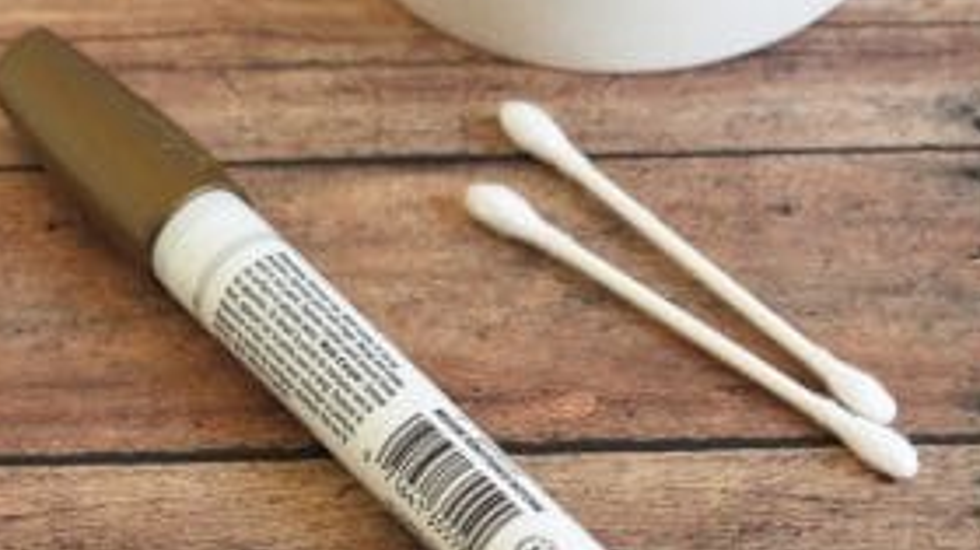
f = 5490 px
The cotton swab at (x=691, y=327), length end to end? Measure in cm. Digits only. 7
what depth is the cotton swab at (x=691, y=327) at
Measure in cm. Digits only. 75
